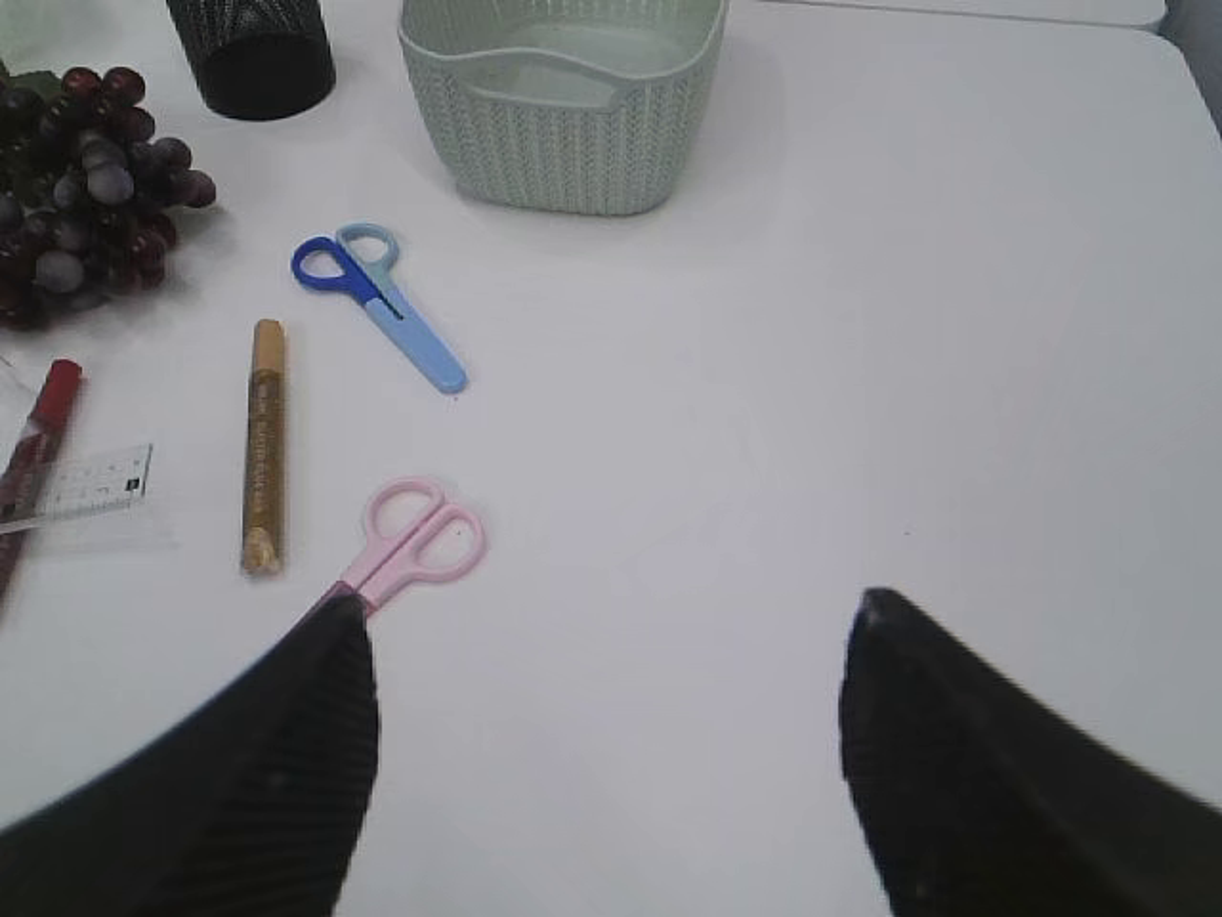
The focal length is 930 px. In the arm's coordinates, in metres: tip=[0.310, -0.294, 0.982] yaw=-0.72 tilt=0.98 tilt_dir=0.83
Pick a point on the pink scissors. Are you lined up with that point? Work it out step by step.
Pink scissors: at (411, 541)
Going straight down, the gripper lands at: (577, 859)
Offset right in the image ~ -0.067 m
Offset up in the image ~ 0.117 m
Image right, in the arm's axes = (cos(yaw), sin(yaw)) = (cos(-0.72), sin(-0.72)) = (0.752, -0.659)
Image up, in the arm's axes = (-sin(yaw), cos(yaw)) = (0.659, 0.752)
Move = offset right * image right + offset up * image up = -0.067 * (0.752, -0.659) + 0.117 * (0.659, 0.752) = (0.027, 0.132) m
New position = tip + move = (0.310, -0.294) + (0.027, 0.132) = (0.337, -0.162) m
Length of the move = sqrt(0.027**2 + 0.132**2) = 0.135 m
Lined up (within 0.02 m)? 0.135 >= 0.02, so no
